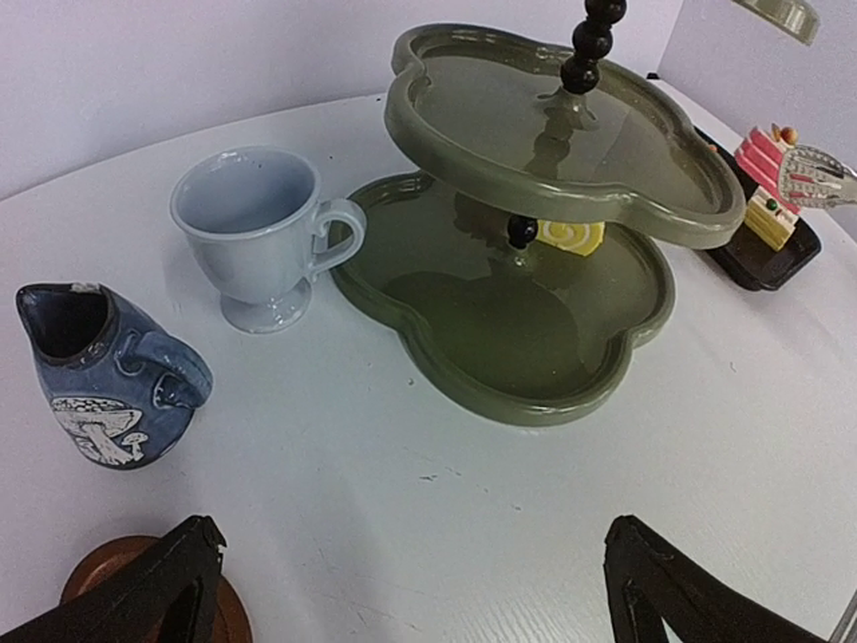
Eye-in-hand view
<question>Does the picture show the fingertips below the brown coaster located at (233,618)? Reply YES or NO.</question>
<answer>NO.</answer>
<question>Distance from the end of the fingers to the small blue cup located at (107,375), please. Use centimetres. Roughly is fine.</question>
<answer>17</answer>
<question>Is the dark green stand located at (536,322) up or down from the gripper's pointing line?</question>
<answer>down</answer>
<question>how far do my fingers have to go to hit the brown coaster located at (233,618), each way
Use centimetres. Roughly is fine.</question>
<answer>left 9, then down 12, then forward 4</answer>
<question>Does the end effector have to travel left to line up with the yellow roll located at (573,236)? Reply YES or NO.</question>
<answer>NO.</answer>
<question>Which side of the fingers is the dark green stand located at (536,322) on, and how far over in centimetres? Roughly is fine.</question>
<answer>right 8</answer>
